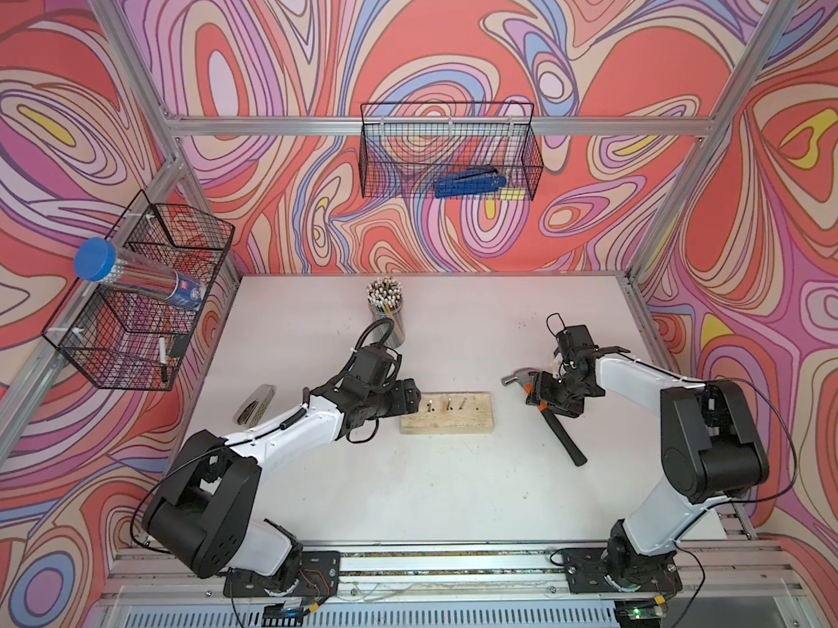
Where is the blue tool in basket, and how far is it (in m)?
(457, 183), 0.834 m
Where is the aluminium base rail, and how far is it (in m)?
(380, 594), 0.735 m
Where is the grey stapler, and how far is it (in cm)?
(251, 409), 93.4 cm
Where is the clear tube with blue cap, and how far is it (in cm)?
(100, 259), 62.6 cm
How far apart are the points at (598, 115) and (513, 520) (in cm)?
87.6
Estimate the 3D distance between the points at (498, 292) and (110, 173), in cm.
95.7
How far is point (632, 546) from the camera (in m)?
0.648
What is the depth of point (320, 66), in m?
0.849
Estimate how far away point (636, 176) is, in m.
1.033
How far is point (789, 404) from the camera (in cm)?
74.6
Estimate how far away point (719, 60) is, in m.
0.835
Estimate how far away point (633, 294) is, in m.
1.226
